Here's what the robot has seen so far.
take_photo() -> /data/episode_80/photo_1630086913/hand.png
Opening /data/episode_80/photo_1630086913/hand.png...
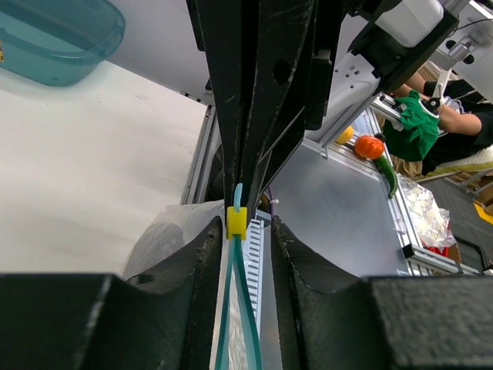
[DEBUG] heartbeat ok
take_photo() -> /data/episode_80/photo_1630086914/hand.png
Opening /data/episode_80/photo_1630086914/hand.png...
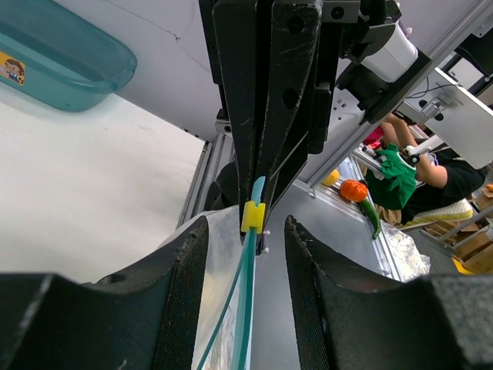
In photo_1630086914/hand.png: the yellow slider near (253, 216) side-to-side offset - Right 0.4 centimeters
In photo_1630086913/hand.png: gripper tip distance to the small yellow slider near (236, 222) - 1.7 centimeters
